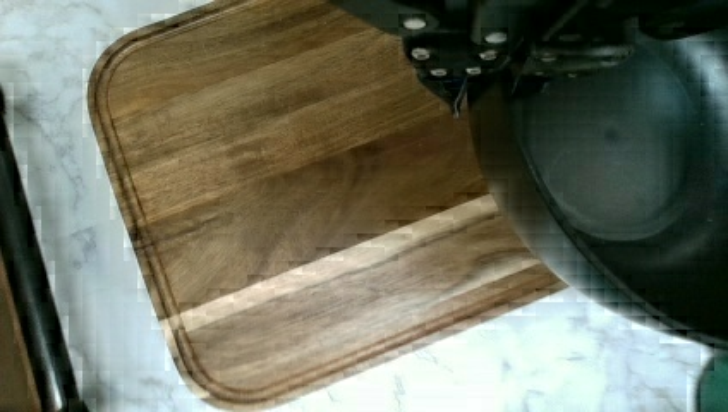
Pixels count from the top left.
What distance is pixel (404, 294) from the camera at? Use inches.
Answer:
15.8 inches
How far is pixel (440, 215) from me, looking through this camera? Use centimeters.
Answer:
41.0 centimeters
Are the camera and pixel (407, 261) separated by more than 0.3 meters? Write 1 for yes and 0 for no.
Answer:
1
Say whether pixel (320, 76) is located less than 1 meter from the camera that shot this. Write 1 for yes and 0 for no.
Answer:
1
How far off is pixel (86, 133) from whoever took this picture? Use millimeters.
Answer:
428 millimeters
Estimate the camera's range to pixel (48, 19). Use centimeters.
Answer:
44.0 centimeters
